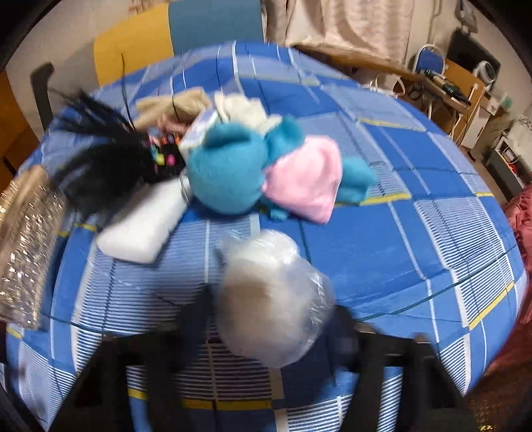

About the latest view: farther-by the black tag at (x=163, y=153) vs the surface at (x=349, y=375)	6 centimetres
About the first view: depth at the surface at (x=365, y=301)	13 centimetres
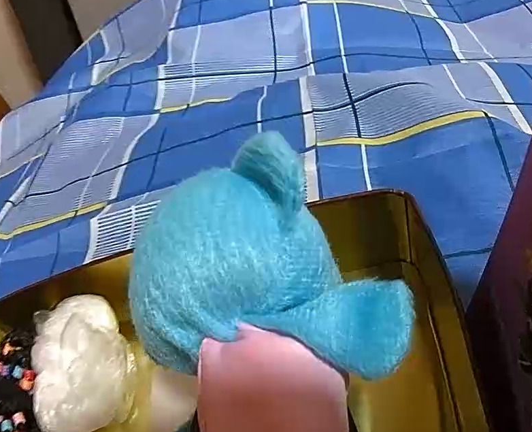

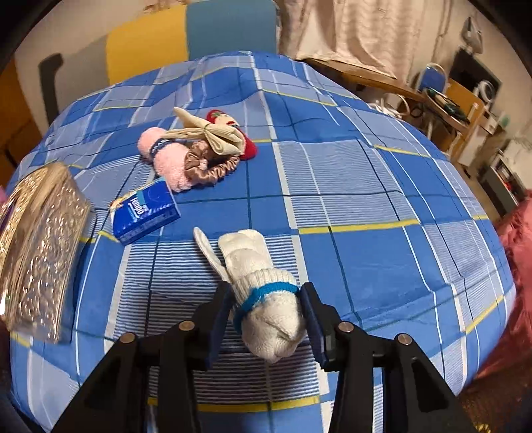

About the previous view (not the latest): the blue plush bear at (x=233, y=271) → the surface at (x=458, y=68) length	34 centimetres
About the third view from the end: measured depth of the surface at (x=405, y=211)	18 centimetres
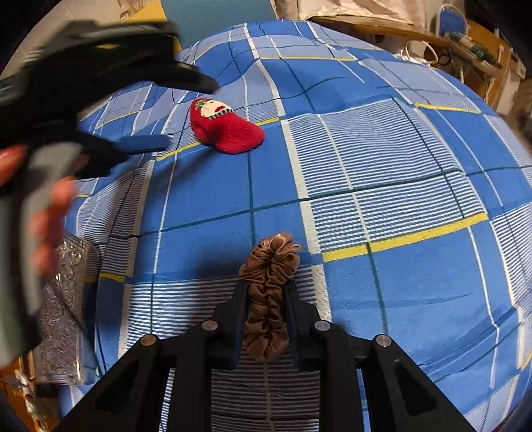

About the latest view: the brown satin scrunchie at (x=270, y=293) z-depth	11 centimetres
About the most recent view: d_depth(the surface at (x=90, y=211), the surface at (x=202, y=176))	5 centimetres
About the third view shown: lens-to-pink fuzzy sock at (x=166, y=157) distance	21 centimetres
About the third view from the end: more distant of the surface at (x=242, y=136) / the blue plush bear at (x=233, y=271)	The surface at (x=242, y=136)
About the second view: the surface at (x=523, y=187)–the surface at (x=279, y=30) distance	44 centimetres
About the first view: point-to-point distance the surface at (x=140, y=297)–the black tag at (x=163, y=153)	13 centimetres
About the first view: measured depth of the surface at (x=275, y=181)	14 centimetres
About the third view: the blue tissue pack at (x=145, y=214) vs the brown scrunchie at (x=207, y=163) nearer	The blue tissue pack
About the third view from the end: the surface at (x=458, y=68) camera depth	35 centimetres
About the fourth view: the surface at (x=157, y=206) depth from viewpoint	20 centimetres
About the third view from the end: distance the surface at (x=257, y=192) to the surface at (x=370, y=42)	40 centimetres
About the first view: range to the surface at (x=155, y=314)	13 centimetres
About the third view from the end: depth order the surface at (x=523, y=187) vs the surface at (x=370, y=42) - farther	The surface at (x=370, y=42)
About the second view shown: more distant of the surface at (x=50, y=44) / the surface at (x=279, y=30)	The surface at (x=50, y=44)
